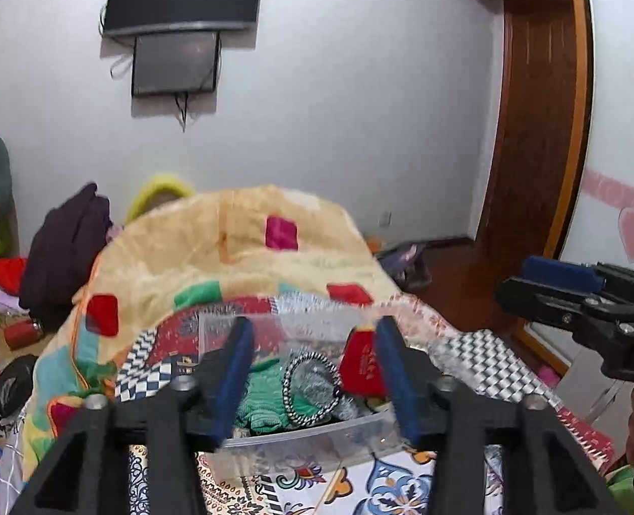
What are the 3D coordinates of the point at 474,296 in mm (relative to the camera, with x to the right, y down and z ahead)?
(936, 238, 1662)

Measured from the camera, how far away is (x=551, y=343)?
3.525ft

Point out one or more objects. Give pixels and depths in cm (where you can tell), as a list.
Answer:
- bed (366, 490): 21.8 cm
- clear plastic bin (316, 440)

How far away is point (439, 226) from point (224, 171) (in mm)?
1538

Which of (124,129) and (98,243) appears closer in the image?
(98,243)

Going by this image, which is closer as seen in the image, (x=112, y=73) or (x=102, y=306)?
(x=102, y=306)

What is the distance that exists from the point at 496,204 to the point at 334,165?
127.4 centimetres

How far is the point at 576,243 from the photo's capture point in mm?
942

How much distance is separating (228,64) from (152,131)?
47.4cm

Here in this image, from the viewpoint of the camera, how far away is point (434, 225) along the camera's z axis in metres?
2.112

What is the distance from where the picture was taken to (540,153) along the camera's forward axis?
1525mm

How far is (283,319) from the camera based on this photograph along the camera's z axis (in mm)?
344

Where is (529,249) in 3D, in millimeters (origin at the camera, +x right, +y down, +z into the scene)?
(1411, -39, 1704)

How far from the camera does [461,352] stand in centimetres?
41.2

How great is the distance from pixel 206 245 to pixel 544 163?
77.61 inches

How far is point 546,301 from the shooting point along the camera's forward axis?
11.3cm

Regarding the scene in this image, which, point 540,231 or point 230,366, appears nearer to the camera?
point 230,366

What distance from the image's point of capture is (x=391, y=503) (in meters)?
0.204
